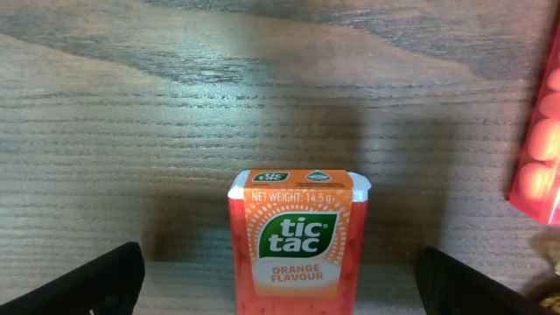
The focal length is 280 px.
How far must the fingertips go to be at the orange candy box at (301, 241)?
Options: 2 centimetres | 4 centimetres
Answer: 2 centimetres
